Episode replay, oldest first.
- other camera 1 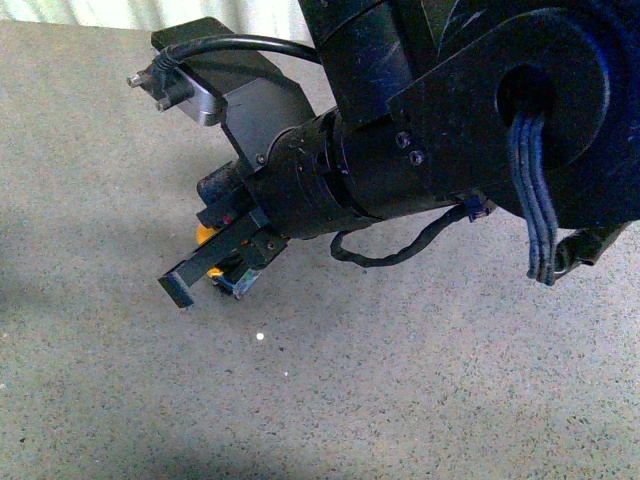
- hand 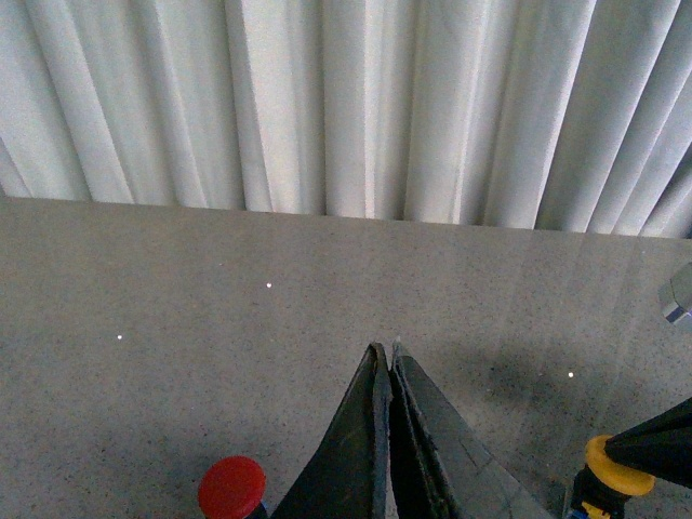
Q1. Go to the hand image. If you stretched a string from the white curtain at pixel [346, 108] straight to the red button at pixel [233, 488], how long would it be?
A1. 516 mm

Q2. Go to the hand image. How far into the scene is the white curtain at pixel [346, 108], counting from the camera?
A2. 616 mm

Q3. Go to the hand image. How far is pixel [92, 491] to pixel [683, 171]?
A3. 803 mm

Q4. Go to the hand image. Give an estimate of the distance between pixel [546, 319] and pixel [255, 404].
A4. 338 mm

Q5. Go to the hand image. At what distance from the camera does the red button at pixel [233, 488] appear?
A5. 243 mm

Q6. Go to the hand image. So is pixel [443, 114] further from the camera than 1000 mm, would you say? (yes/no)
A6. no

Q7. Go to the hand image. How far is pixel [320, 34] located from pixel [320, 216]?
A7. 279 mm

